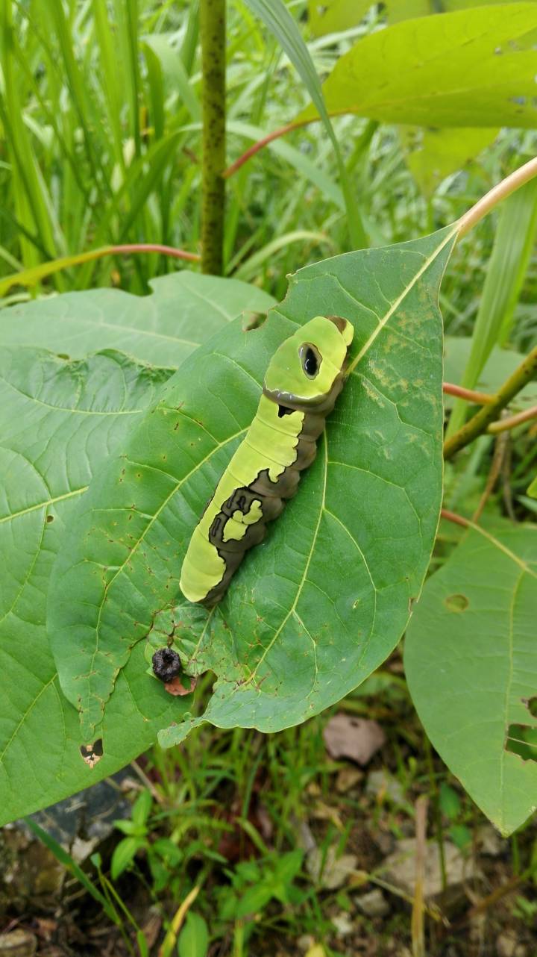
<question>need width of the red plant stem @ (x=265, y=143)
Report lengths in millimetres.</question>
<answer>The span of the red plant stem @ (x=265, y=143) from edge to edge is 2 mm.</answer>
<question>Compare the depth of the large green leaf @ (x=316, y=538) and the red plant stem @ (x=265, y=143); which is closer to the camera?</question>
<answer>Comparing how far the large green leaf @ (x=316, y=538) and the red plant stem @ (x=265, y=143) are from the camera, the nearer is the large green leaf.</answer>
